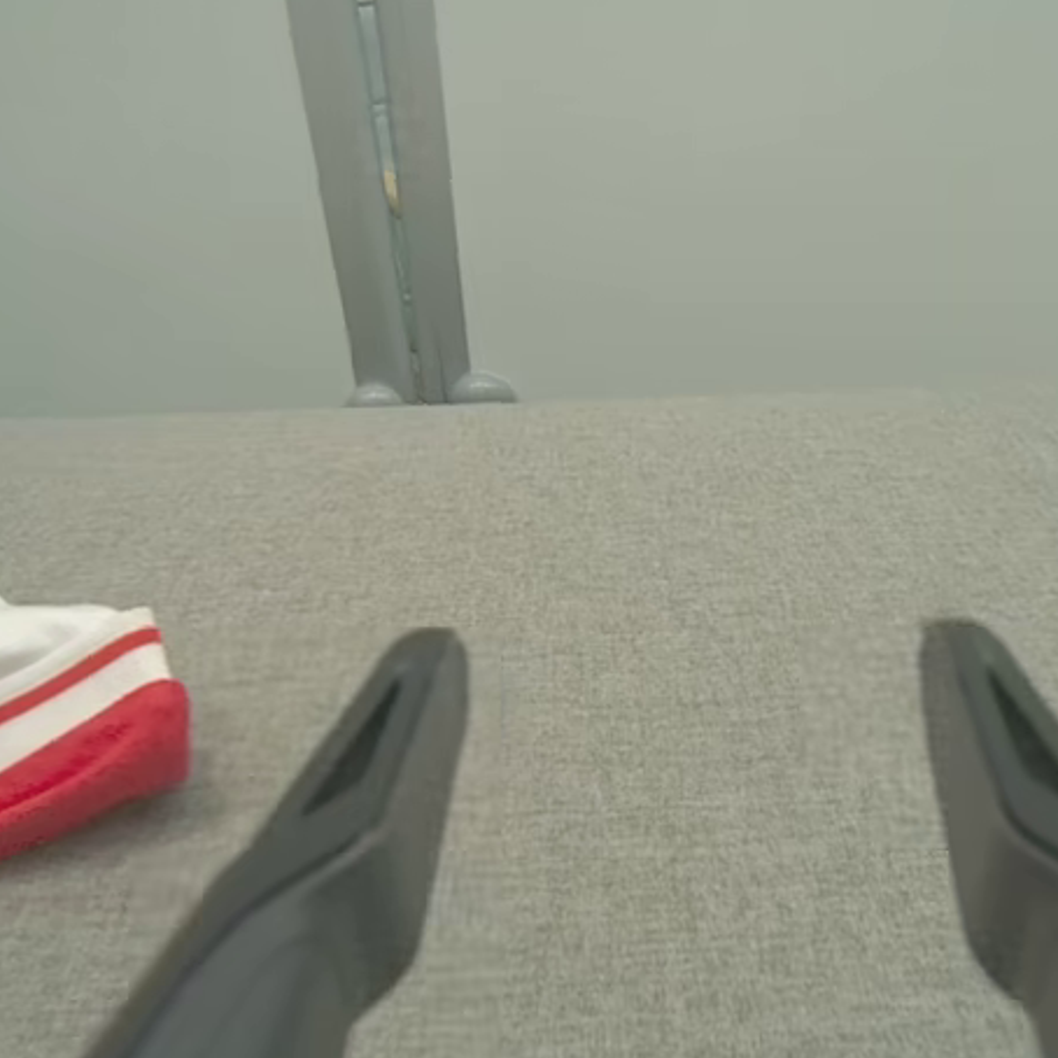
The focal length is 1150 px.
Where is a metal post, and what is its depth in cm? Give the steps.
Pixel: (339, 57)
Endpoints: (298, 78), (439, 56)
Size in pixels = √((439 - 298)² + (78 - 56)²) = 143 px
Physical size ≈ 7.9 cm
Depth = focal length · physical size / size in pixels = 1150 · 7.9 / 143 = 63.5 cm
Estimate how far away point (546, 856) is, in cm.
22.9
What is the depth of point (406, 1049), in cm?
19.5
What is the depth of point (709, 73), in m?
0.656
